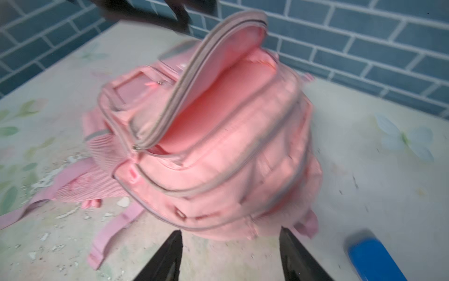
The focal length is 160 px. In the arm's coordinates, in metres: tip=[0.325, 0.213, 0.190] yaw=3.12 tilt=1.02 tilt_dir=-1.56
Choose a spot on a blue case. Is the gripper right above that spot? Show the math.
Blue case: pixel (374, 264)
Spot straight below the gripper: (232, 246)
Error right in the image ≈ 0.194 m
Error up in the image ≈ -0.023 m
Image right, in the arm's axes = (cos(yaw), sin(yaw)) = (cos(3.12), sin(3.12)) = (-1.000, 0.022)
Image up, in the arm's axes = (-sin(yaw), cos(yaw)) = (-0.022, -1.000)
Move = error right · image right + error up · image up = 0.194 · (-1.000, 0.022) + (-0.023) · (-0.022, -1.000) = (-0.193, 0.027) m
New position = tip + move = (0.325, 0.213) + (-0.193, 0.027) = (0.132, 0.240) m
Length of the move = √((-0.193)² + 0.027²) = 0.195 m
Lined up (within 0.02 m)? 0.195 ≥ 0.02, so no
